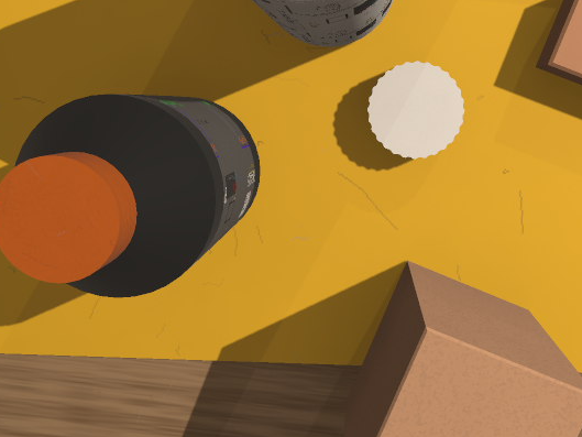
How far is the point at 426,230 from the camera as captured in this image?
291mm

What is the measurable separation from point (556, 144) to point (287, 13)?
0.148m

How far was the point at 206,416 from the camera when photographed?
1.037 feet

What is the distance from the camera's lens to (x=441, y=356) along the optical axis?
206mm

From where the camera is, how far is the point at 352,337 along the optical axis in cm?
30.1

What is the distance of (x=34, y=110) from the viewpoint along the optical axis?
29.9 centimetres

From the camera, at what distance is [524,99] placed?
278mm

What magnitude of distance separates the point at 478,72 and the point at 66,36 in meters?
0.165

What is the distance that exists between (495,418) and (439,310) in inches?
1.53

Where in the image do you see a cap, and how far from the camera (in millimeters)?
(416, 109), 267 millimeters

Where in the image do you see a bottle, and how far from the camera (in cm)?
(124, 192), 17.6 cm

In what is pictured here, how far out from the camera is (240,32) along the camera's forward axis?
28.6cm

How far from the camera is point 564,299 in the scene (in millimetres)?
289

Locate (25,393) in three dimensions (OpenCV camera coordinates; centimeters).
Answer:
(-11.5, 7.6, 32.3)

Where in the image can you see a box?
[461, 388]

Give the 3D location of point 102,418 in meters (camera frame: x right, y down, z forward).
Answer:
(-0.082, 0.088, 0.321)
